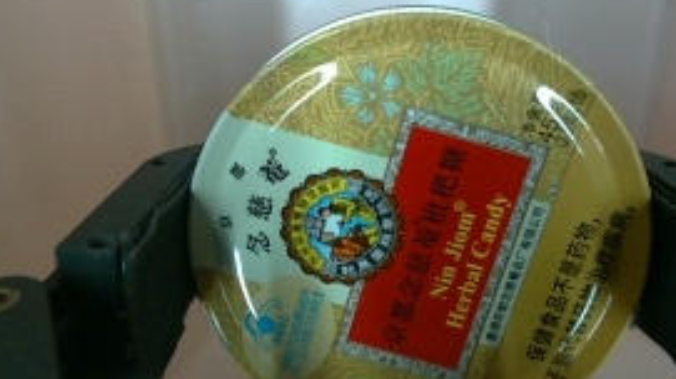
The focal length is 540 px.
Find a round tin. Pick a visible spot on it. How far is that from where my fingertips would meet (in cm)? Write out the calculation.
Where the fingertips would meet: at (398, 172), depth: about 11.2 cm
Round tin: at (420, 195), depth: about 7.0 cm
Forward = object depth - fingertip depth = 7.0 - 11.2 = -4.2 cm
Right of the fingertips: about 0.0 cm
Down from the fingertips: about 0.1 cm
Total distance = sqrt(forward^2 + right^2 + down^2) = sqrt((-4.2)^2 + 0.0^2 + 0.1^2) = 4.2 cm
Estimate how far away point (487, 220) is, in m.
0.071
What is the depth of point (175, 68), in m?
0.152
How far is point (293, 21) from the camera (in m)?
0.149
